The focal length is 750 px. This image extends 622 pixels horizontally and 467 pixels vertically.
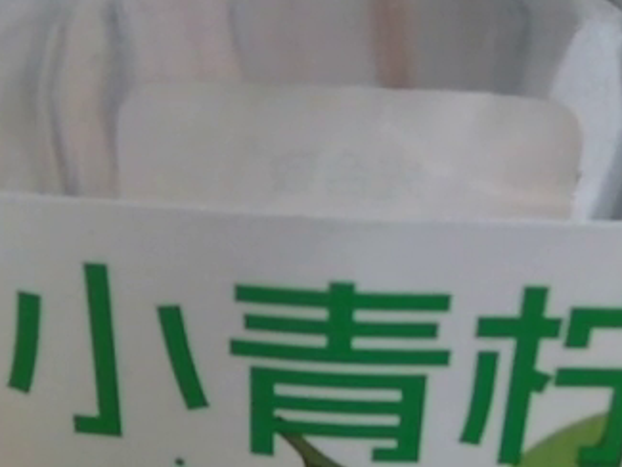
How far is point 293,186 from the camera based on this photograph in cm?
5.1

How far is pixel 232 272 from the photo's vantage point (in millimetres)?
52

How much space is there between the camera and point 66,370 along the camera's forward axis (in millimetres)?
55

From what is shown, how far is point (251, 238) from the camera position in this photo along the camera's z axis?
5.1 cm

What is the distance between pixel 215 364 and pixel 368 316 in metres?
0.011

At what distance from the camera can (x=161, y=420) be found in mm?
55

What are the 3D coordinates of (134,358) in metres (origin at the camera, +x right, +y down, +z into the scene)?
(-0.013, 0.009, 0.054)

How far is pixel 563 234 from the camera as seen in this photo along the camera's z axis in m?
0.050

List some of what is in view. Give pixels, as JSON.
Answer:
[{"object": "clear bottle", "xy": [347, 157]}]

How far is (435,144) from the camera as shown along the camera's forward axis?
5.1 cm

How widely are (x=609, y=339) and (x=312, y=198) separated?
0.075 ft

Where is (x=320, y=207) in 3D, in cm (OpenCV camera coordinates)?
(0.1, -0.2, 5.2)

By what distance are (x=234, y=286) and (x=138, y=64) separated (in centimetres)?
1.7

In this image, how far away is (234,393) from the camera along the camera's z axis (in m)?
0.054
